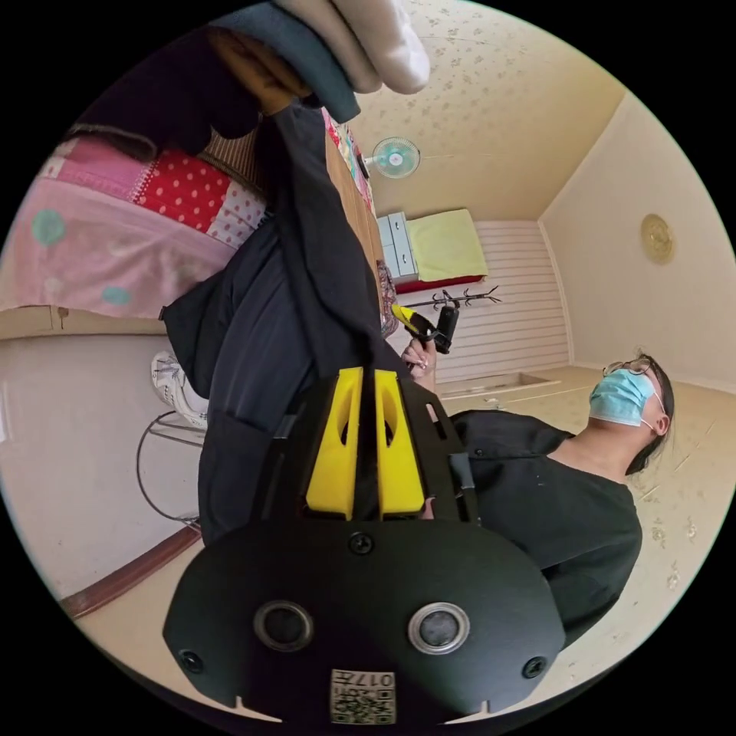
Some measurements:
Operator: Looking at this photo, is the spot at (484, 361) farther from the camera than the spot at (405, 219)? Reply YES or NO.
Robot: YES
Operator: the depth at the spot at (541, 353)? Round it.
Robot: 11 ft
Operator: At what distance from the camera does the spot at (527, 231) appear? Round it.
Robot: 10 ft
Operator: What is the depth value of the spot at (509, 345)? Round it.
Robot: 12 ft
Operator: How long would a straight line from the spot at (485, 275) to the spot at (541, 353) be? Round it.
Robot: 6 ft
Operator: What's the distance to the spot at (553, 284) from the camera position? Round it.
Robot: 10 ft
